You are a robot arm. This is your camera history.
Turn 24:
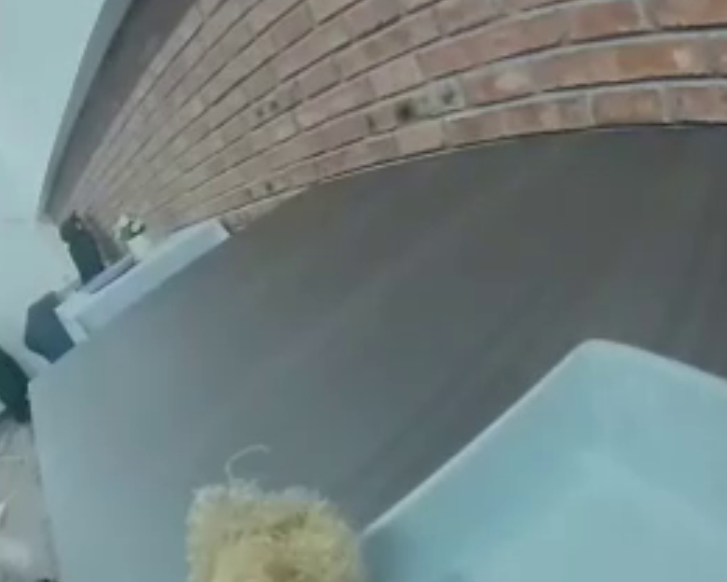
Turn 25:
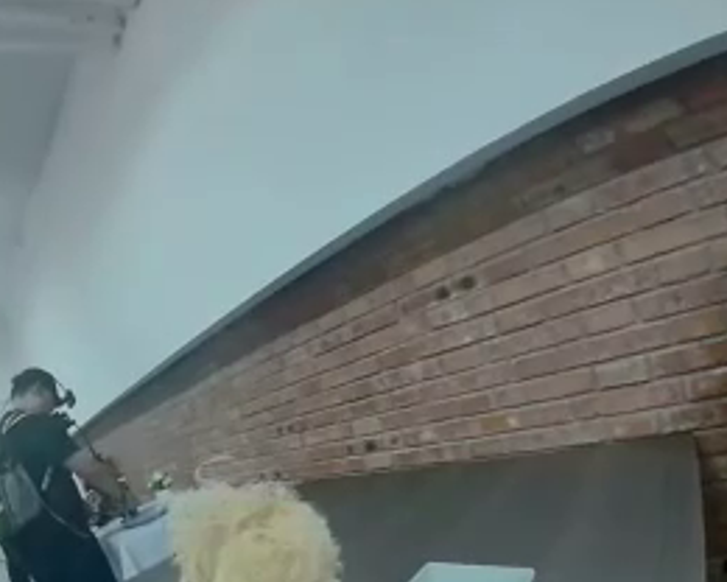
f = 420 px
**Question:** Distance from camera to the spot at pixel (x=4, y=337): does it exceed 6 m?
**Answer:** no

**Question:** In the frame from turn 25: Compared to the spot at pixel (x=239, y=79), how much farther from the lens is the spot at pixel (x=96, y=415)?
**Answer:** 1.119 m

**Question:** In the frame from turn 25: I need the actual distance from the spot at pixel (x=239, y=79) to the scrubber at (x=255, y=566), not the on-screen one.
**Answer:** 1.443 m

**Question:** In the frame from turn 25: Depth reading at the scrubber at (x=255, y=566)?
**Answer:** 0.085 m

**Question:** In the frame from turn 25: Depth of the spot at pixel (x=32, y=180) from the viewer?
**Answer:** 2.465 m

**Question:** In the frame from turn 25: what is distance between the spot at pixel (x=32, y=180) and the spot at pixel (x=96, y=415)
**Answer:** 1.737 m

